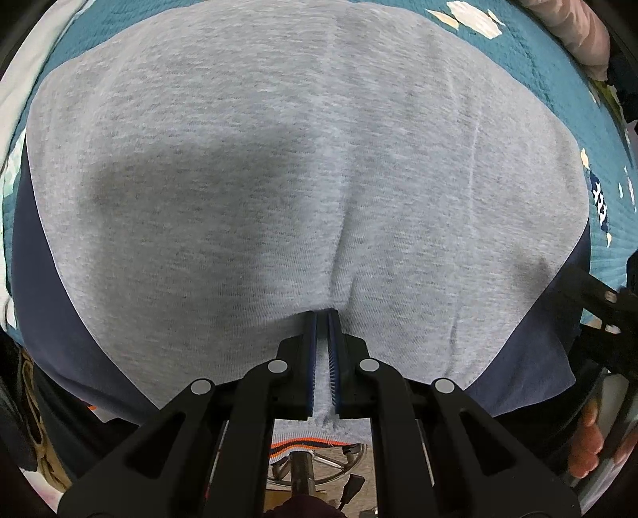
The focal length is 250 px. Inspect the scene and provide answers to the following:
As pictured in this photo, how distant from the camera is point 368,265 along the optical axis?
0.464ft

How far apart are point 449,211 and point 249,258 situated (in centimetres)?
12.4

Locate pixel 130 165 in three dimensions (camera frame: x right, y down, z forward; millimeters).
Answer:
(-113, -56, 106)

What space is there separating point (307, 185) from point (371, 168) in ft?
0.127

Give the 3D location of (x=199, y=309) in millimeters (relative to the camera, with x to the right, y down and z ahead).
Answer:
(-69, 29, 127)

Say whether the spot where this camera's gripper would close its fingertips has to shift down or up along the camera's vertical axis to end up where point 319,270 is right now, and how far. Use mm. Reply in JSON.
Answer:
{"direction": "up", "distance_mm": 28}

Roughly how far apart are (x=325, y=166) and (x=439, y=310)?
0.118 meters

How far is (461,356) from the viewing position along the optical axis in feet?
0.497

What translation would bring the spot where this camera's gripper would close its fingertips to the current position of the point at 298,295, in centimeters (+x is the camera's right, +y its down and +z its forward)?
(-1.2, -1.4, 0.6)

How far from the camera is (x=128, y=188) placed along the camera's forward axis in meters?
0.108

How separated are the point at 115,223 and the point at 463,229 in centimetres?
21.8

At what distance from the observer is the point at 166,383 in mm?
125

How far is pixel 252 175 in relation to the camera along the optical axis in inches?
4.83

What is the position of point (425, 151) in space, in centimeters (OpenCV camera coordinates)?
(6.5, -6.6, 13.0)

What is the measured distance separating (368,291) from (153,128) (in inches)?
6.56

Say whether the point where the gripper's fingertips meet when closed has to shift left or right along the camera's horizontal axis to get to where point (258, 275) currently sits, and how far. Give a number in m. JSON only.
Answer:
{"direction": "left", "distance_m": 0.033}

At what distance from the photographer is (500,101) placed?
12.8 centimetres

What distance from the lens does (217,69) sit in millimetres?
107

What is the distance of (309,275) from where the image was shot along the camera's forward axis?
13.7 centimetres

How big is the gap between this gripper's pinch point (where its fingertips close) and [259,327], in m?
0.035

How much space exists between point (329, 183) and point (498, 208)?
0.123 meters

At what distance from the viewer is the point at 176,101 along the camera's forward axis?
0.108 meters
